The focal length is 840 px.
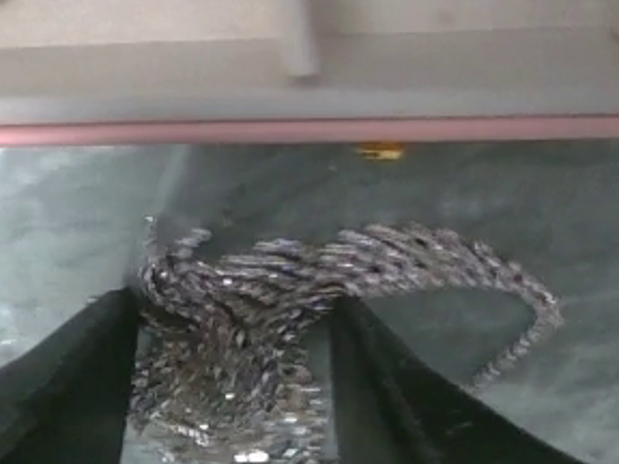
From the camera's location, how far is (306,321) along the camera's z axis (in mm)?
153

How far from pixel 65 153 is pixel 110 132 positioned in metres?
0.037

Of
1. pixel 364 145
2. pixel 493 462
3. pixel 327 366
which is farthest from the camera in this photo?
pixel 327 366

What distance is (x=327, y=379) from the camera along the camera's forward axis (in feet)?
0.523

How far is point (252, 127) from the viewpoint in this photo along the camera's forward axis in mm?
105

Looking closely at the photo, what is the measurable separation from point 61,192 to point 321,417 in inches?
2.58

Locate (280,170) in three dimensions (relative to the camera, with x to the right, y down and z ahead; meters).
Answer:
(-0.005, -0.010, 0.140)

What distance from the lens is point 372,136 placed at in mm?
106

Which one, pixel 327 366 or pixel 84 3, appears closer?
pixel 84 3

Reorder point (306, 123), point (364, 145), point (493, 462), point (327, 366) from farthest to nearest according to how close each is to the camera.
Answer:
point (327, 366)
point (364, 145)
point (306, 123)
point (493, 462)

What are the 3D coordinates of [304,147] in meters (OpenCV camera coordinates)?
(-0.001, -0.014, 0.138)

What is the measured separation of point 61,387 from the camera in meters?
0.097

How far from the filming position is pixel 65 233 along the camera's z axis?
0.145 metres

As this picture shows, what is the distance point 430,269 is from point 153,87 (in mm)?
64

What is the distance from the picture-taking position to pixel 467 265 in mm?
149

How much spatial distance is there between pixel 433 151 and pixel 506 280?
0.093 feet

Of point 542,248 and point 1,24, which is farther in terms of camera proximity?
point 542,248

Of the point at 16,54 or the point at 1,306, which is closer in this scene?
the point at 16,54

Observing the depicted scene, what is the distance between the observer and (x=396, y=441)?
8.5 cm

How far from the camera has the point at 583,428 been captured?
166mm

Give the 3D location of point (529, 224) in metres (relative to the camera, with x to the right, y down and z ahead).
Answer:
(0.037, -0.001, 0.145)
